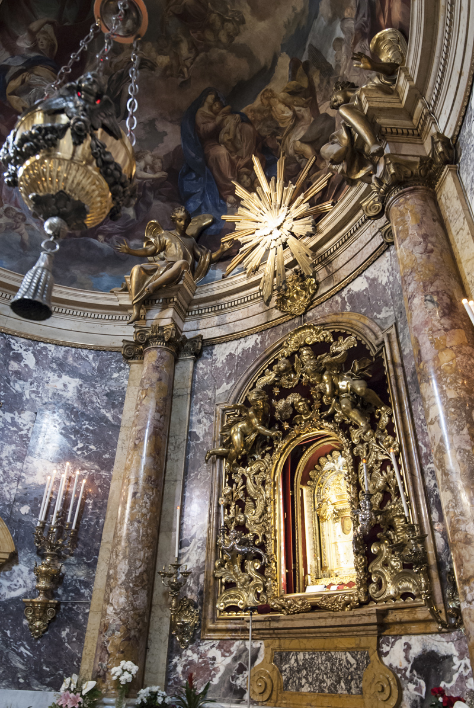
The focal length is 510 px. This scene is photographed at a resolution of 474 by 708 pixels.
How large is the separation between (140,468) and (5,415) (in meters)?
2.43

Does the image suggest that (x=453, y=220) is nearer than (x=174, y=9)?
Yes

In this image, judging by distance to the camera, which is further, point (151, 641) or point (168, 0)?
point (168, 0)

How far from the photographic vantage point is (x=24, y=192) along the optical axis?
367 cm

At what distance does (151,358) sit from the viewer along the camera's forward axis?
816cm

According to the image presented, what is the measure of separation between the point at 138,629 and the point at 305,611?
210 cm

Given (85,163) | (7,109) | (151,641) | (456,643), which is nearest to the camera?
(85,163)

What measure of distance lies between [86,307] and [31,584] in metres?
4.75

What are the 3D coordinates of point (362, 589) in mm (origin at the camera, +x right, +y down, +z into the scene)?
(1285, 2407, 5188)

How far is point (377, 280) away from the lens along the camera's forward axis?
647 cm

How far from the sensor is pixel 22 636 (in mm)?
6672

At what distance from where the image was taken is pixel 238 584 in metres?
6.34

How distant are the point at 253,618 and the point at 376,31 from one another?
760 cm

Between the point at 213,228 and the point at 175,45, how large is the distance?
3799 millimetres

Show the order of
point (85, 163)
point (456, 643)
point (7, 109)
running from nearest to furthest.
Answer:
1. point (85, 163)
2. point (456, 643)
3. point (7, 109)

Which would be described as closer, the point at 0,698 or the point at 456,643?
the point at 456,643

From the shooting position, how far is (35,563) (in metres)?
7.05

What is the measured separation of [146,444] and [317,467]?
8.04 feet

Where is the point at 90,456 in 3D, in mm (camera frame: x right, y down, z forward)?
(-2306, 1612, 7992)

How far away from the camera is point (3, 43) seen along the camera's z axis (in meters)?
9.05

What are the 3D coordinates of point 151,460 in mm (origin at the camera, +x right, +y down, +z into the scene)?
(-1211, 1500, 7188)

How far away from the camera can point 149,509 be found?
6871 mm

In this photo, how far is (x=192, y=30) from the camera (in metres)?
10.1
